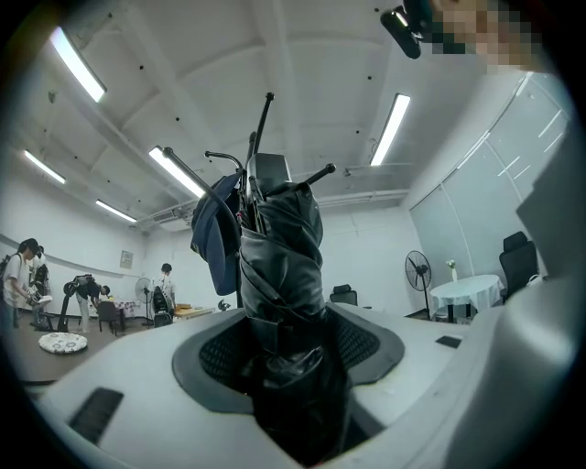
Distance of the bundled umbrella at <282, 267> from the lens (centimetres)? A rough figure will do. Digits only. 8
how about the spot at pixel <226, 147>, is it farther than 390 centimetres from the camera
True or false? false
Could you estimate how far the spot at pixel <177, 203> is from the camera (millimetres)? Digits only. 3005
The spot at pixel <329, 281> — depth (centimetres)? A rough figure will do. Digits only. 276
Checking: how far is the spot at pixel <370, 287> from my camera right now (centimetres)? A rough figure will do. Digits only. 258
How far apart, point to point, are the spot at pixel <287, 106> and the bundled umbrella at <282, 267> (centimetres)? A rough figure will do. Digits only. 272
